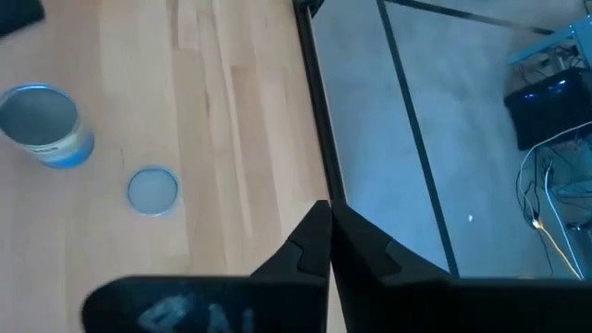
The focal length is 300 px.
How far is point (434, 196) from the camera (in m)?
1.856
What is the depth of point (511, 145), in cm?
234.3
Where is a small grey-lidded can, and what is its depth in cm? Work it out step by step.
Location: (42, 125)
Edge pixels: (24, 149), (69, 98)
Size in pixels = √((69 - 24)² + (149 - 98)²) = 68 px
Actual size ≈ 6.5 cm
Distance = focal length × actual size / size in pixels = 300 × 6.5 / 68 = 28.7 cm
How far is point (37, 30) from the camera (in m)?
0.404
